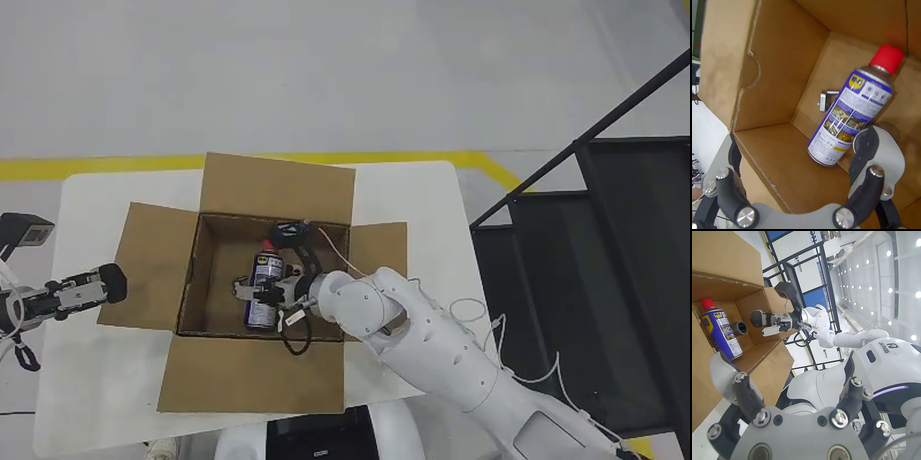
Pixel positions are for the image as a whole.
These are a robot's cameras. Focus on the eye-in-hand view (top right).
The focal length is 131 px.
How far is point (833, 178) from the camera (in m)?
0.235
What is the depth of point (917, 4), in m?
0.073
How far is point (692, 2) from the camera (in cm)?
103.9
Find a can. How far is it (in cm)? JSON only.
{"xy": [849, 109], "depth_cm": 18.1}
